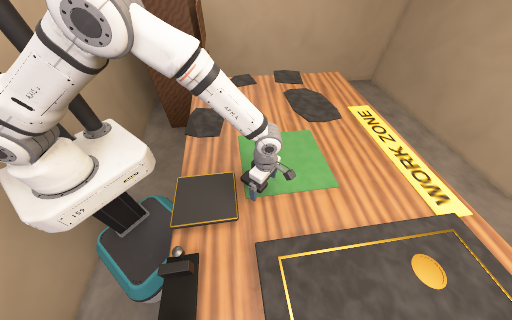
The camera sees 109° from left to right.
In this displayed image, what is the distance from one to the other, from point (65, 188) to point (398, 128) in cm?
276.1

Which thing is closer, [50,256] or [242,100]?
[242,100]

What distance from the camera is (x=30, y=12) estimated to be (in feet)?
3.05

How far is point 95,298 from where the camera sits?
1067 millimetres

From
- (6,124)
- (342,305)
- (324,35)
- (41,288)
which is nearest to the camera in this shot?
(6,124)

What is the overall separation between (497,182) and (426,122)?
0.84 meters

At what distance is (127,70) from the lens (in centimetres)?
178.6

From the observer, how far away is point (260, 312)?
0.46 meters

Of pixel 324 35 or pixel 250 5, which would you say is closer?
pixel 250 5

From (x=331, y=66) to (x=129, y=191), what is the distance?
2937 millimetres

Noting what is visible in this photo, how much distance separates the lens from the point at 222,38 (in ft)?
7.32

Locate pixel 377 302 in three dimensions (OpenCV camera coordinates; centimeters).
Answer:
(30.8, 36.2, 46.8)

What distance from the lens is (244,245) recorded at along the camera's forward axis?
1.851 ft

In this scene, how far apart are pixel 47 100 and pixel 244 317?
622 mm

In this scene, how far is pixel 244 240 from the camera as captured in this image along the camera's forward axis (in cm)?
57.4

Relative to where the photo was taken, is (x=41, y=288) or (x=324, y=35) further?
(x=324, y=35)

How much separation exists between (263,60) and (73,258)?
2640 mm

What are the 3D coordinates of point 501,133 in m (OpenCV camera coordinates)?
(2.081, -0.225, 1.565)

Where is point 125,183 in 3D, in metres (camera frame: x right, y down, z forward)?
(-0.425, 0.077, 0.601)

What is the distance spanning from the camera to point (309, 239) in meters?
0.57

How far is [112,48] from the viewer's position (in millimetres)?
272

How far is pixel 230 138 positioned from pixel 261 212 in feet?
1.31

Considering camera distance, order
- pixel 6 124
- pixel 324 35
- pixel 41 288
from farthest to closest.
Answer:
1. pixel 324 35
2. pixel 41 288
3. pixel 6 124
